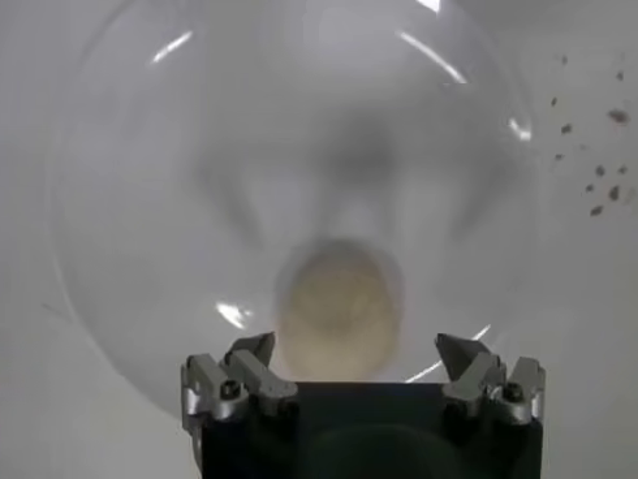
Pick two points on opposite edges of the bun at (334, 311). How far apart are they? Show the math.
True size ≈ 8.6 cm
Edges: (276, 311), (400, 311)
Size in the image = 400 - 276 = 124 px
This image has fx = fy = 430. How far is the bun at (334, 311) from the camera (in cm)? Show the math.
Depth = focal length * true size / size in the image = 430 * 8.6 / 124 = 29.8 cm
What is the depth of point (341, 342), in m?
0.29
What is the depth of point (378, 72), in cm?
28.4
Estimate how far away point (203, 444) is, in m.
0.13
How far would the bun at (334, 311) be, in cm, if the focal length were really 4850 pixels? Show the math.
Depth = focal length * true size / size in the image = 4850 * 8.6 / 124 = 336.4 cm
